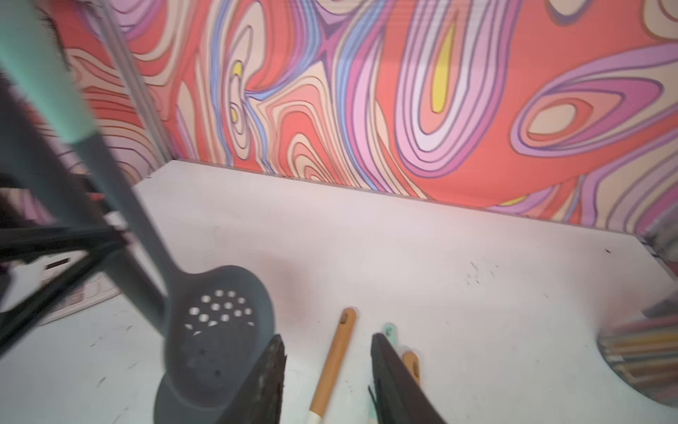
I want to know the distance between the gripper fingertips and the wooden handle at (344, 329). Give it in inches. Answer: 10.0 inches
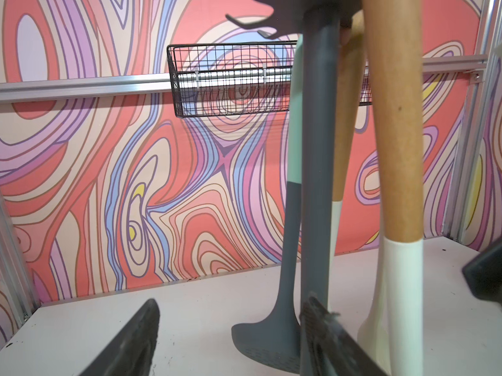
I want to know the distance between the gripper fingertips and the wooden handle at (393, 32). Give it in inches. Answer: 4.9 inches
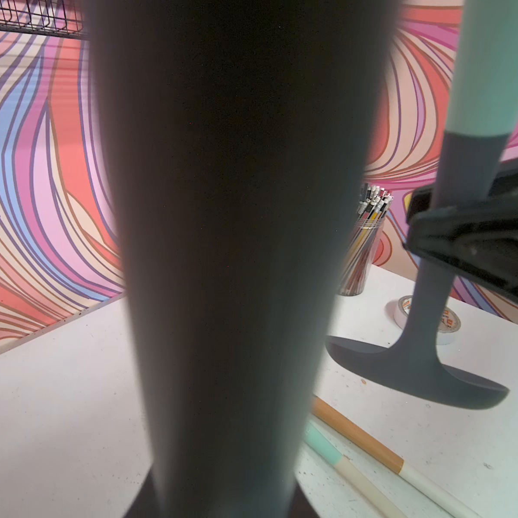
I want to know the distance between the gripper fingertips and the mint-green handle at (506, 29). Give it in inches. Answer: 4.9 inches
